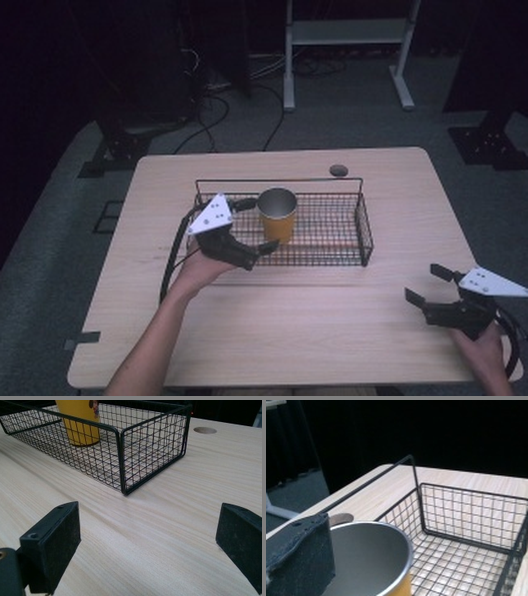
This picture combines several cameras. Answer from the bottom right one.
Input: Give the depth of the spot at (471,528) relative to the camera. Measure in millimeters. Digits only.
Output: 372
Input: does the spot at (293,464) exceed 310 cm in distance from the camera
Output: no
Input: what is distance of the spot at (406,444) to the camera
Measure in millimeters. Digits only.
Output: 1561
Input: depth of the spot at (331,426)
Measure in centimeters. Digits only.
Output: 152.2
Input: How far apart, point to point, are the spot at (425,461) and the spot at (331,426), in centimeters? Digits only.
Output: 55.0
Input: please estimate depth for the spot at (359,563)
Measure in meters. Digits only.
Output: 0.213
